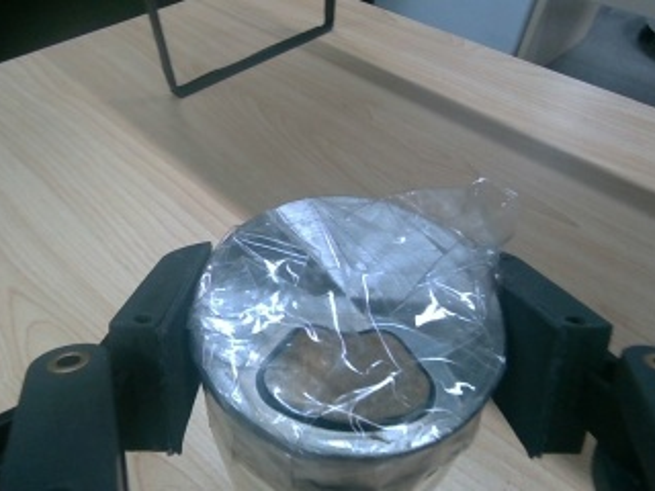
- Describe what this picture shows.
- A dark two-fingered gripper is around a round container with shiny clear plastic wrap over its top and something brown visible inside, above a light wood-grain table with a dark metal frame in the background.
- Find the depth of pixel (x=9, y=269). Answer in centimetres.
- 33.2 cm
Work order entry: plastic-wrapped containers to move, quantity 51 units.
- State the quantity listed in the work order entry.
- The work order lists 51 units.
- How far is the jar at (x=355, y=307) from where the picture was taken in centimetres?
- 8.6 cm
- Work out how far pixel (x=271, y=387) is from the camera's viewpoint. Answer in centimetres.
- 7.5 cm
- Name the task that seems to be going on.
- Grasping a plastic-wrapped container
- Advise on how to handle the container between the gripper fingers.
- Grip it gently by its sides and keep it upright, taking care not to snag the loose plastic wrap.
